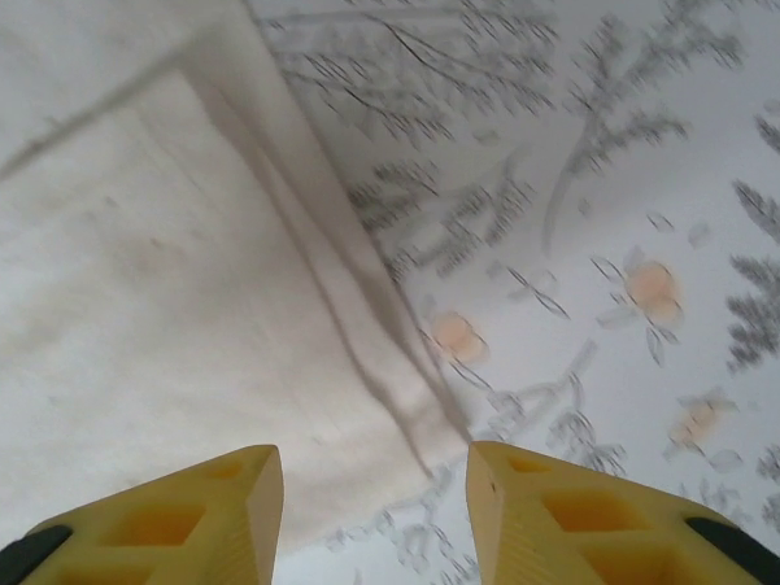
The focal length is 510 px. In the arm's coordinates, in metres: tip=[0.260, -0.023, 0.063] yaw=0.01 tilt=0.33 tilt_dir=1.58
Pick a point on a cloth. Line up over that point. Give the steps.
Cloth: at (173, 296)
Going straight down, the gripper lands at: (372, 377)
Offset right in the image ≈ -0.055 m
Offset up in the image ≈ 0.025 m
Image right, in the arm's axes = (cos(yaw), sin(yaw)) = (cos(0.01), sin(0.01)) = (1.000, 0.010)
Image up, in the arm's axes = (-sin(yaw), cos(yaw)) = (-0.010, 1.000)
Move = offset right · image right + offset up · image up = -0.055 · (1.000, 0.010) + 0.025 · (-0.010, 1.000) = (-0.055, 0.024) m
Target = tip + move = (0.260, -0.023) + (-0.055, 0.024) = (0.205, 0.001) m
Length of the move = √((-0.055)² + 0.024²) = 0.060 m
Lined up before moving (within 0.02 m)? 0.060 ≥ 0.02, so no
